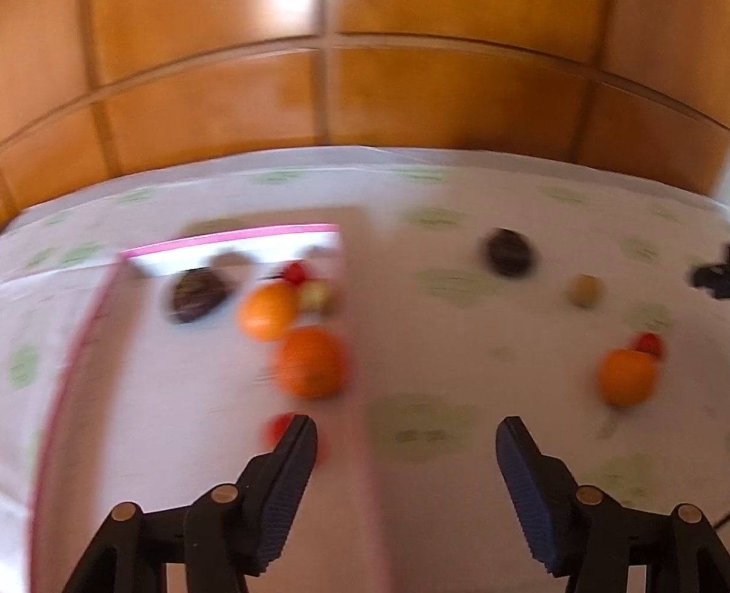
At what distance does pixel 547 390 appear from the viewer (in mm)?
202

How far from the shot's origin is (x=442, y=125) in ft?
1.55

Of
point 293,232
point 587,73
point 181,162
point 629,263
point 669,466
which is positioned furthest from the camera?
point 181,162

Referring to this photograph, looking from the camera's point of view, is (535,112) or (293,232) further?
(535,112)

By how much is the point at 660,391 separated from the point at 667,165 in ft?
1.73

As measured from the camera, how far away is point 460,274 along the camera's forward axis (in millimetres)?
283

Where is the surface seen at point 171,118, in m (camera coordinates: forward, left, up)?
(0.452, 0.299, 0.273)

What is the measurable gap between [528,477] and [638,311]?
0.27m

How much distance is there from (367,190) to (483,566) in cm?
35.2

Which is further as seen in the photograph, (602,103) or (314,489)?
(602,103)

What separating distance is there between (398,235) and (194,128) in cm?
38.3

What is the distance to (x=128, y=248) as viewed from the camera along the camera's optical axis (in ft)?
1.05

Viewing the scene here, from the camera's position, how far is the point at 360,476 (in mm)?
164

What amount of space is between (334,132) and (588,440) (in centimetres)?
48.5

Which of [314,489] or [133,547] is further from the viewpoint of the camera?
[314,489]

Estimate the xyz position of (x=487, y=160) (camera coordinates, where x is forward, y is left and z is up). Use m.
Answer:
(0.450, -0.160, 0.186)

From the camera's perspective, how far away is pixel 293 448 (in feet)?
0.31

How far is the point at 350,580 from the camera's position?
126 mm

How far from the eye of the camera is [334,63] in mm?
418

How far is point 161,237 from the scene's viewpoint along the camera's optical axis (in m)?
0.33

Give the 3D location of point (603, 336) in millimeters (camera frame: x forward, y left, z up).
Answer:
(233, -180, -28)

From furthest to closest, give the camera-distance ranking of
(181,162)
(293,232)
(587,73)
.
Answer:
(181,162) > (587,73) > (293,232)

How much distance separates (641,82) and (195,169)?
2.229 feet
